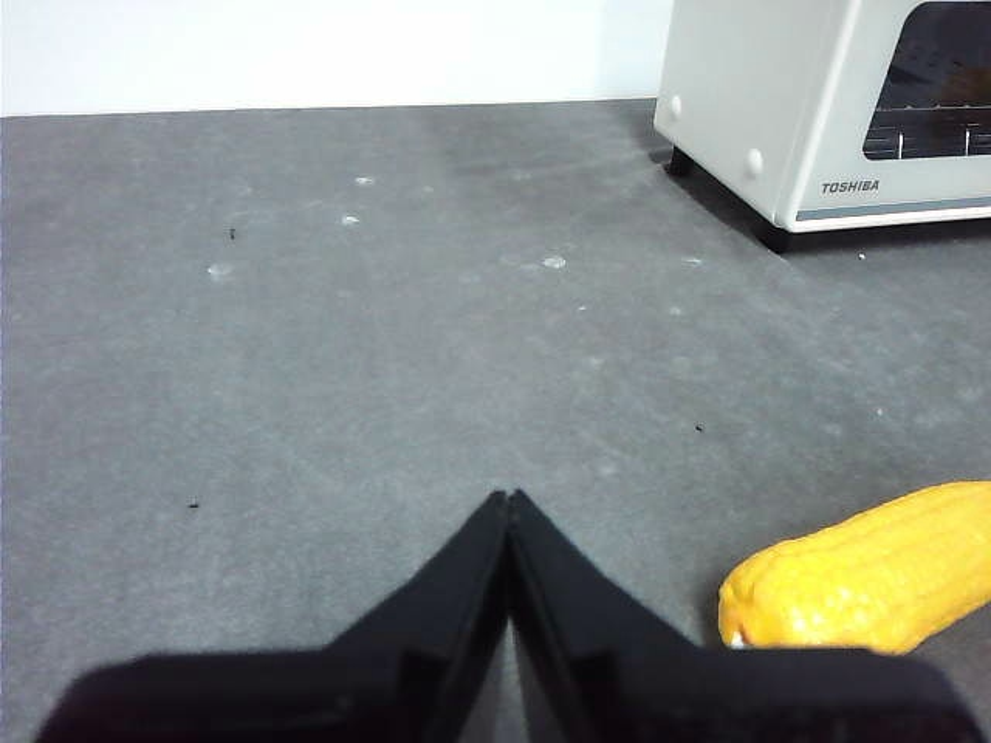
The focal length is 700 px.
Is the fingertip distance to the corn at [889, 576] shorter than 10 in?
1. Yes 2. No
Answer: 1
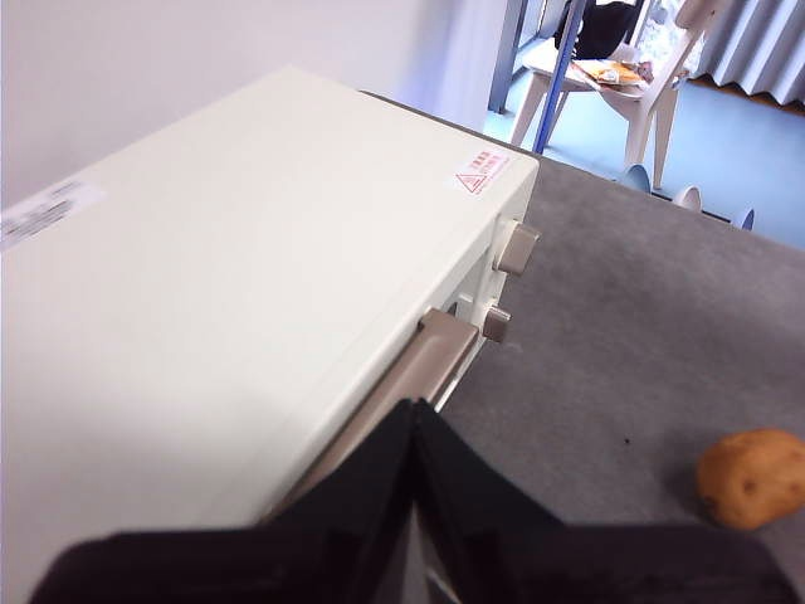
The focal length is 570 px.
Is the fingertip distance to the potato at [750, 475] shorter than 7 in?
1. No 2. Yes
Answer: 1
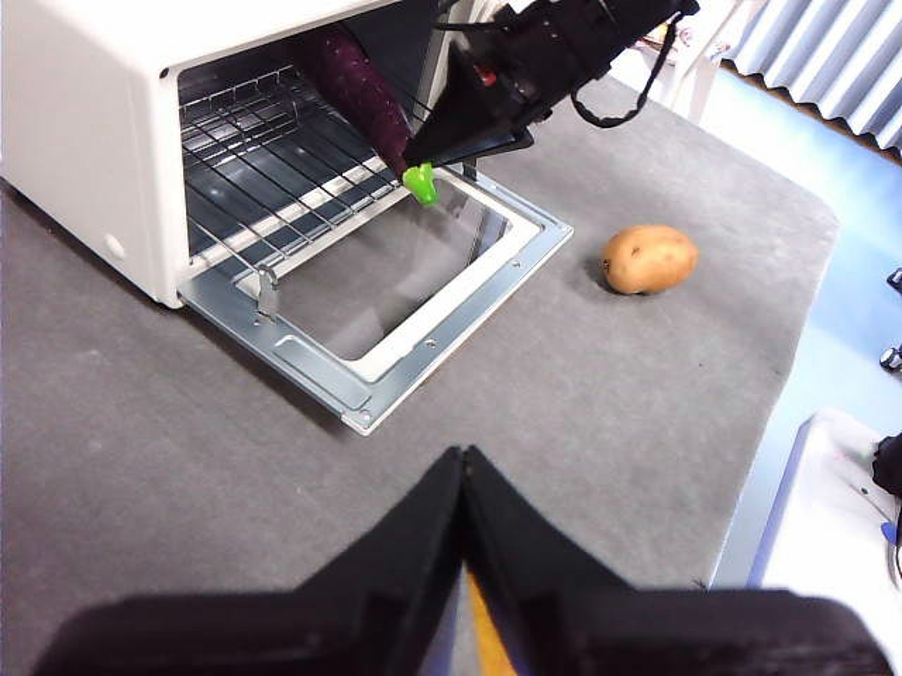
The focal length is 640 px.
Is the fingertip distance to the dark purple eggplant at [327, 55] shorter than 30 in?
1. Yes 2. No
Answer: 1
